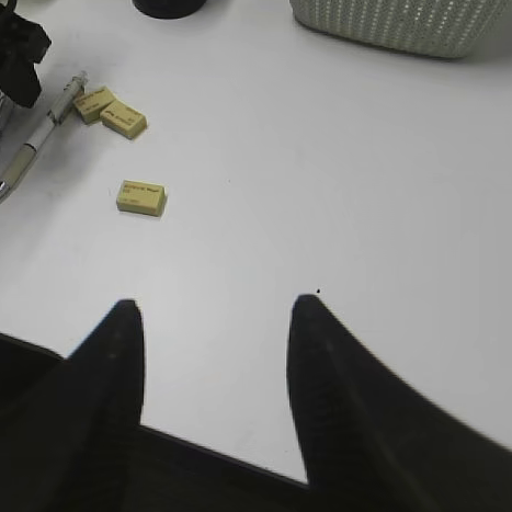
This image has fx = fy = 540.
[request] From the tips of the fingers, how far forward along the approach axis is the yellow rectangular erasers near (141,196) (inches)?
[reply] 10.0 inches
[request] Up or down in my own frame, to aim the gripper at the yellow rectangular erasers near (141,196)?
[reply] down
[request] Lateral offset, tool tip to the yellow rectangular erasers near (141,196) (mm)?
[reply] 49 millimetres left
